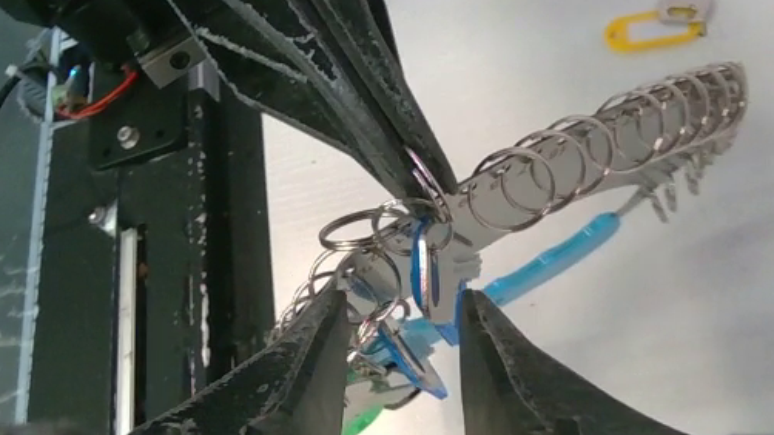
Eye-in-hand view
Question: Which edge of the image, right or left, should be trimmed inward to remove the blue-headed key seen at (424, 270) while keeping the yellow-headed key seen at (649, 30)?
Answer: left

Question: I want to add a text label beside the yellow-headed key seen at (649, 30) on its side away from the gripper. Should it go to the right or left of the yellow-headed key seen at (649, 30)?
Answer: right

